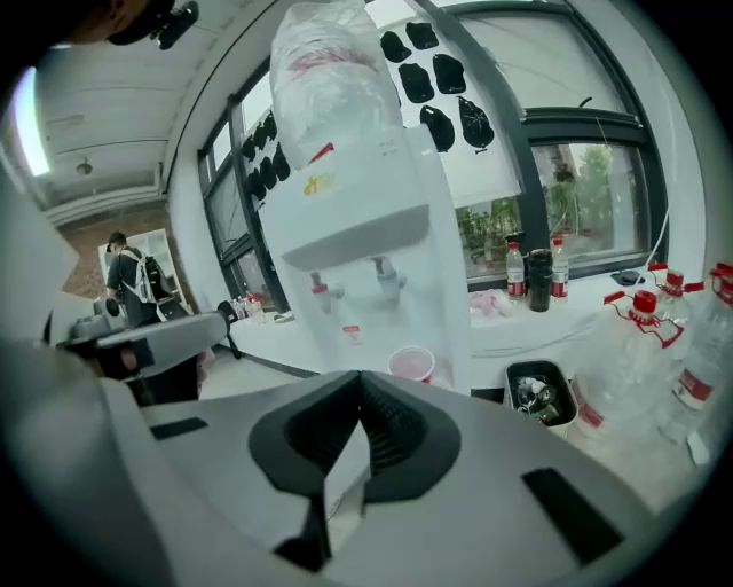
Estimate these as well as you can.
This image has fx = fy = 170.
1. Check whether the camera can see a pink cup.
Yes
